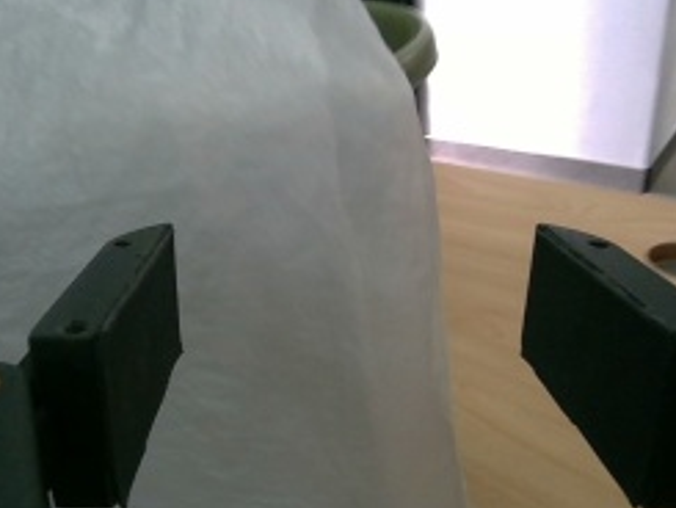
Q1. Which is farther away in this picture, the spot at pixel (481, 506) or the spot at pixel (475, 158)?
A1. spot at pixel (475, 158)

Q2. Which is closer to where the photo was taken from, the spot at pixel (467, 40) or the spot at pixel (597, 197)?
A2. spot at pixel (597, 197)

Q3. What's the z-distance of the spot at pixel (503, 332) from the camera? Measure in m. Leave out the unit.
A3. 0.367

